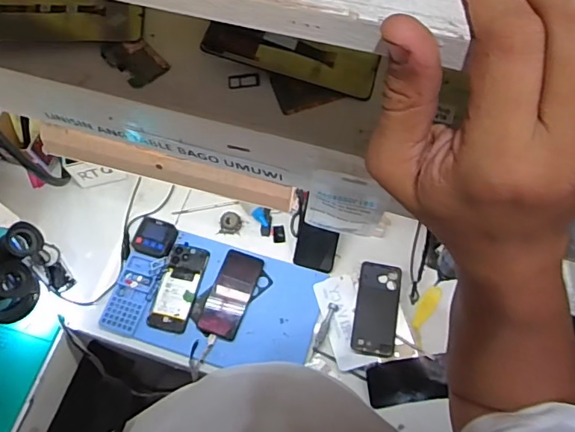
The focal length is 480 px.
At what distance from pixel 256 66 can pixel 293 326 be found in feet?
1.809

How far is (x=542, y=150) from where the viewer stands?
0.541 feet

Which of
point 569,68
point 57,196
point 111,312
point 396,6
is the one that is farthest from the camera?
point 57,196

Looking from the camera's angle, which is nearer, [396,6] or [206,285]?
[396,6]

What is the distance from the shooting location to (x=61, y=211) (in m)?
1.000

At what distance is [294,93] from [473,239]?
0.272m

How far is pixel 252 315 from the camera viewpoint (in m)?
0.892

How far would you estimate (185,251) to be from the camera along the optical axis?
932mm

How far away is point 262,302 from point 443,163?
2.428 ft

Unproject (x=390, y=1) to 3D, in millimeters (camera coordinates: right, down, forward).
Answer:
(41, -84, 188)

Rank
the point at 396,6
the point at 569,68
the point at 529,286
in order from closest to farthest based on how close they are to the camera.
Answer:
the point at 569,68, the point at 396,6, the point at 529,286

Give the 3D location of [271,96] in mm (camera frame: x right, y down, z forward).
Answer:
(-15, -112, 449)

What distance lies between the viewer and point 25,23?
477 millimetres

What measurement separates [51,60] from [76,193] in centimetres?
59.3

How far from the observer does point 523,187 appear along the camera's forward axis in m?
0.170

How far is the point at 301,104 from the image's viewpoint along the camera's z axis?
1.442 feet

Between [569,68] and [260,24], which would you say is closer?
[569,68]

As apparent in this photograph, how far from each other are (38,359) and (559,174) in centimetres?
93.3

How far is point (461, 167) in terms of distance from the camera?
0.592 feet

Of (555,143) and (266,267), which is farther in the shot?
(266,267)

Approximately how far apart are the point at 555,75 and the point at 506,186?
3.9 cm

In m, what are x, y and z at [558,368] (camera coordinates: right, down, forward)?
(0.193, 0.109, 0.343)

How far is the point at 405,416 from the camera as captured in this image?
826mm
